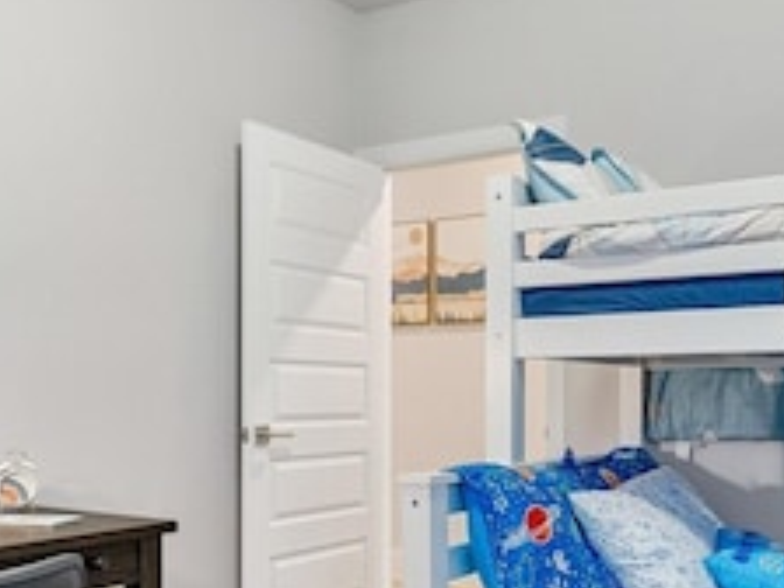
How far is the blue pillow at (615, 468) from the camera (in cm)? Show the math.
Endpoints: (563, 474), (658, 462)
True size ~ 25.9 cm
Size in pixels = sqrt((658 - 563)**2 + (474 - 462)**2) = 96 px
Focal length ~ 1000 px
Distance from the camera = focal length * true size / size in pixels = 1000 * 25.9 / 96 = 269.8 cm
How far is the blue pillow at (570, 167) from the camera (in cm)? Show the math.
Endpoints: (527, 182), (612, 183)
True size ~ 21.2 cm
Size in pixels = sqrt((612 - 527)**2 + (183 - 182)**2) = 85 px
Distance from the camera = focal length * true size / size in pixels = 1000 * 21.2 / 85 = 249.4 cm
